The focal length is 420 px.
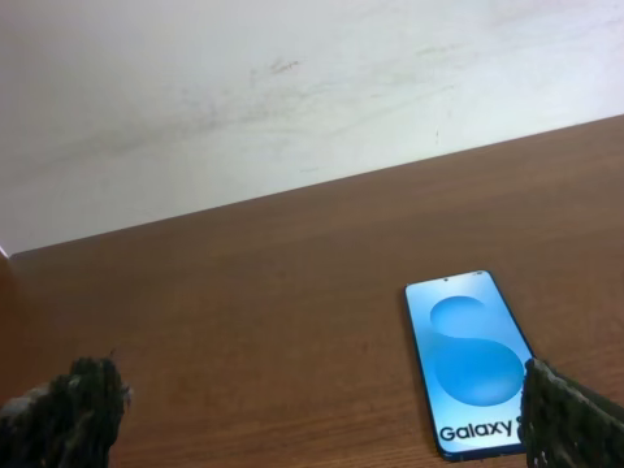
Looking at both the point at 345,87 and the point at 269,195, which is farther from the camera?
the point at 269,195

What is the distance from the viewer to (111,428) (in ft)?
0.300

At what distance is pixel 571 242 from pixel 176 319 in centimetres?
38.4

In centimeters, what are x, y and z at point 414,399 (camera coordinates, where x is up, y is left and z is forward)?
(-11.1, -6.9, 27.9)

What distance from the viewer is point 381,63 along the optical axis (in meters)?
0.550

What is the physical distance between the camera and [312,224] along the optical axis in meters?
0.529

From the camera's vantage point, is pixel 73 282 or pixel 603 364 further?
pixel 73 282

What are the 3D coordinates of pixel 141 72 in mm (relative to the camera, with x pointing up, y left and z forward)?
(215, 226, 567)

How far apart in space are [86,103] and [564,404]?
660mm

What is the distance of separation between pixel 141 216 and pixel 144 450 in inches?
17.29

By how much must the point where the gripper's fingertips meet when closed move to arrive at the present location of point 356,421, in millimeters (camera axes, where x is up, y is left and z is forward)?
(-90, -27, 182)

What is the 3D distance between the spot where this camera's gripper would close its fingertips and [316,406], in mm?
219

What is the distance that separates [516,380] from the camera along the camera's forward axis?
0.267 metres

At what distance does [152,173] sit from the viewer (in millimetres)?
639

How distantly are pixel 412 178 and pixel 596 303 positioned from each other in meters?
0.302

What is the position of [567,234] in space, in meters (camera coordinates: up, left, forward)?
(-0.001, -0.237, 0.380)

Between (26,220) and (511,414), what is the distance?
73.3 cm

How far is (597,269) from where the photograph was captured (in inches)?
13.09

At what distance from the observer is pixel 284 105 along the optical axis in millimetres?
583

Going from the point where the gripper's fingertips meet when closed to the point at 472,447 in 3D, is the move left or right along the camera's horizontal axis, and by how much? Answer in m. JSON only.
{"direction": "right", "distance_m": 0.090}

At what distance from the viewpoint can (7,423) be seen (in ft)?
0.220

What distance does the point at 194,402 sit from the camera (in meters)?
0.331

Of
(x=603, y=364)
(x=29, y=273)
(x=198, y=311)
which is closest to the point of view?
(x=603, y=364)

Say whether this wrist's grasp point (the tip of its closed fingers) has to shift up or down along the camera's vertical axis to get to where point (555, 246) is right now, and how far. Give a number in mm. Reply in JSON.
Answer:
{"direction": "up", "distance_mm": 23}

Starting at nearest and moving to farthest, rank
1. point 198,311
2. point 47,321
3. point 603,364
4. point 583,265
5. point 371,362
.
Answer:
1. point 603,364
2. point 371,362
3. point 583,265
4. point 198,311
5. point 47,321

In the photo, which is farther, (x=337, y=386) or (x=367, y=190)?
(x=367, y=190)

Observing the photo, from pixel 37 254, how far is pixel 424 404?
26.08 inches
